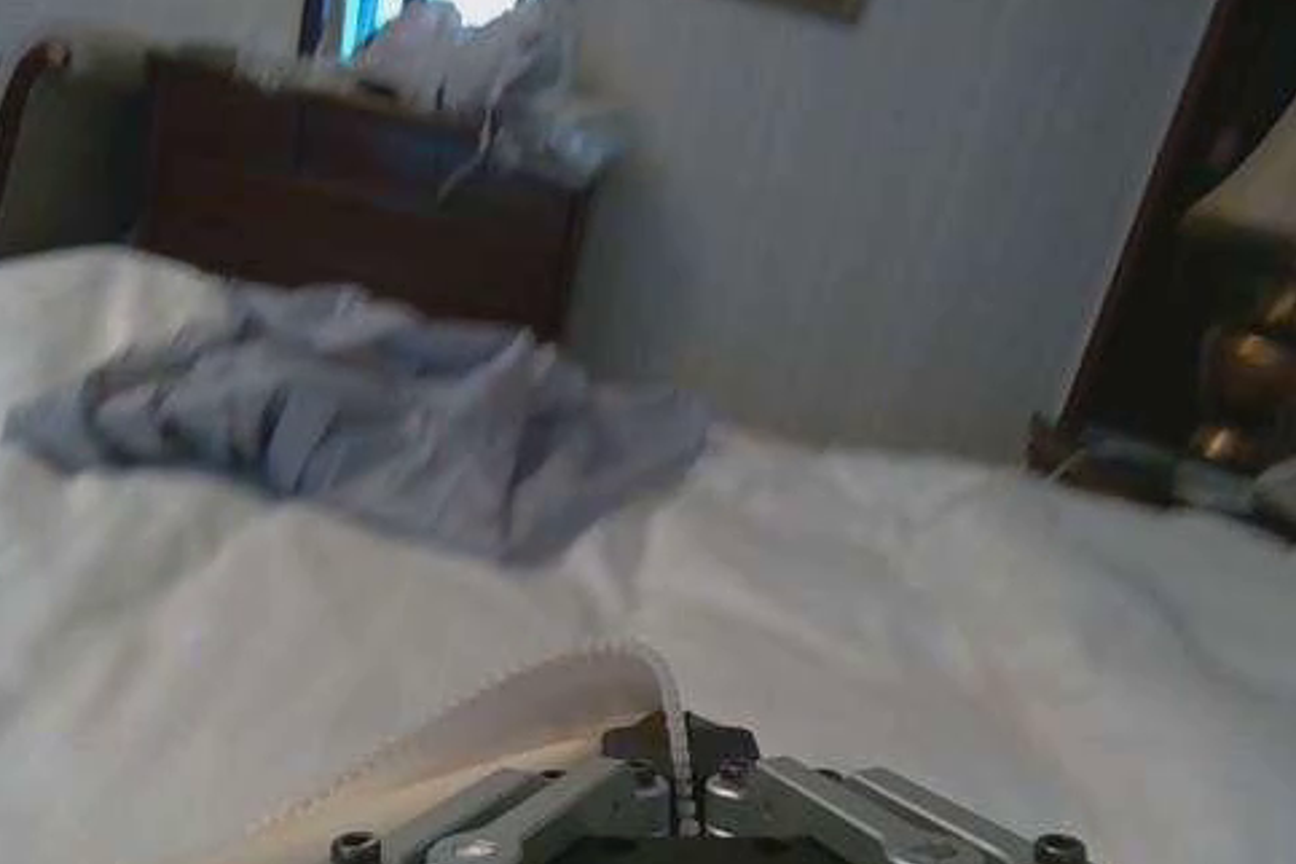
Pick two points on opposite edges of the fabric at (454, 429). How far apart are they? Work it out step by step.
Physical span ≈ 54.8 cm
Opposite edges: (113, 359), (678, 476)
Apparent span = sqrt((678 - 113)^2 + (476 - 359)^2) = 577 px
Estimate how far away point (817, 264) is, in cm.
317.7
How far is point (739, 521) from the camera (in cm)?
102.8
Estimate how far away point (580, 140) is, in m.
2.629
